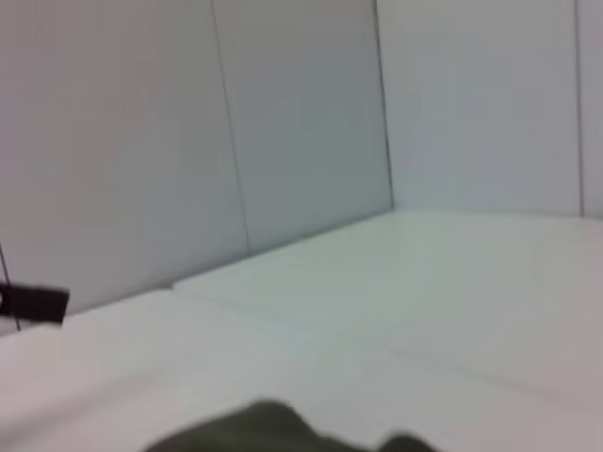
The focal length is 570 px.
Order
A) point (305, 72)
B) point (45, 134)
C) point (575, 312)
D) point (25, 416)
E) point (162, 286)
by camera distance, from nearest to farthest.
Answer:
1. point (25, 416)
2. point (575, 312)
3. point (45, 134)
4. point (162, 286)
5. point (305, 72)

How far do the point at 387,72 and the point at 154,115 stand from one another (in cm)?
54.4

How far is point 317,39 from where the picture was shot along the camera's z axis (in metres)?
1.105

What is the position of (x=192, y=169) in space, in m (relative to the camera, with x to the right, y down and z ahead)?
(-0.188, -0.098, 0.942)

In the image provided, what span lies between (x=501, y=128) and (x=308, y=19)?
0.416 metres

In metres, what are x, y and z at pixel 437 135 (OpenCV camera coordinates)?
(0.266, -0.189, 1.163)

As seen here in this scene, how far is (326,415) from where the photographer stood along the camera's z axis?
1.491 ft

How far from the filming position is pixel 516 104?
3.380ft

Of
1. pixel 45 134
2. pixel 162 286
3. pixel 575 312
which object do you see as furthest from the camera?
pixel 162 286

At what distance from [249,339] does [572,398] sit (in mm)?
333

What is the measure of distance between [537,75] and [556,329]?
1.915 ft

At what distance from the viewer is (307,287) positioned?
0.803m

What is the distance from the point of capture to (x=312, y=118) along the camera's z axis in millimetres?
1113

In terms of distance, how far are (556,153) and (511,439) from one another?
0.728 meters

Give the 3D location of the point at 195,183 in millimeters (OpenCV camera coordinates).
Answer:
(-185, -75, 947)

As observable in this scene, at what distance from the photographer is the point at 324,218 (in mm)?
1159

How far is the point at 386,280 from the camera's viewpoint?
2.595 feet

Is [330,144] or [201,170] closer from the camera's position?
[201,170]

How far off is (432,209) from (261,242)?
0.394m

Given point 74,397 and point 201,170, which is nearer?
point 74,397

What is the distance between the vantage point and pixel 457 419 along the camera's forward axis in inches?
16.77

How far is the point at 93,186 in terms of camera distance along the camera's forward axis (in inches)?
32.74

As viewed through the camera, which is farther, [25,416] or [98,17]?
[98,17]
